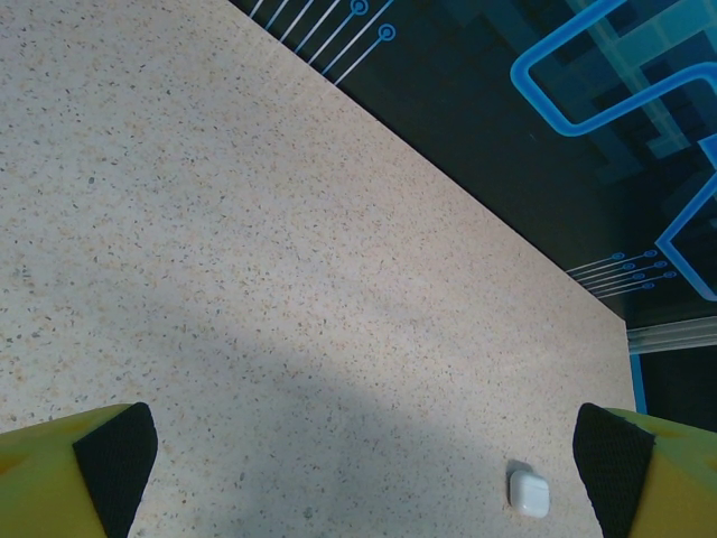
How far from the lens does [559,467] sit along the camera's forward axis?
567 mm

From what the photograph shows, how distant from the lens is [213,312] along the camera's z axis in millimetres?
331

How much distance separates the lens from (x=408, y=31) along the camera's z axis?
43.4cm

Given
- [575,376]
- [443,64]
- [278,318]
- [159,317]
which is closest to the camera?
[159,317]

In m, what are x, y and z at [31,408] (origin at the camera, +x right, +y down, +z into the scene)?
(-0.187, 0.080, 0.247)

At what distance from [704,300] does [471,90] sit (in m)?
0.596

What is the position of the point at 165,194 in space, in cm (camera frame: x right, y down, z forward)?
(-14.8, -5.7, 33.3)

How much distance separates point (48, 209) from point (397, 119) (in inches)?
14.92

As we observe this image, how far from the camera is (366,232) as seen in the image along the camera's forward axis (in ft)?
1.511

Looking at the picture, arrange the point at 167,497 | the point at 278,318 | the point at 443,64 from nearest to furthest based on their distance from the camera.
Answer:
the point at 167,497 < the point at 278,318 < the point at 443,64

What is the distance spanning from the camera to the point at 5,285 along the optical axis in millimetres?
255

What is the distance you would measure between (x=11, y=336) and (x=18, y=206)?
0.082 metres

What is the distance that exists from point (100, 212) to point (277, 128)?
0.186 m

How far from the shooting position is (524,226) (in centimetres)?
65.9

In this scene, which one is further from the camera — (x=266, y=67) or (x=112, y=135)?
(x=266, y=67)

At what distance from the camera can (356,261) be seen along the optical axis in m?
0.440

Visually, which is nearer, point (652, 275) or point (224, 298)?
point (224, 298)

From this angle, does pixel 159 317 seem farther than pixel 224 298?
No

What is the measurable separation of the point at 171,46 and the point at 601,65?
407mm

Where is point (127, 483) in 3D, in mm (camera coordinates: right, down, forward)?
(-48, 45, 89)

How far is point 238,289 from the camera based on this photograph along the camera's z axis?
349mm

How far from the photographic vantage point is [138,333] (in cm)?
29.4

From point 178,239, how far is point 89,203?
6.3 centimetres
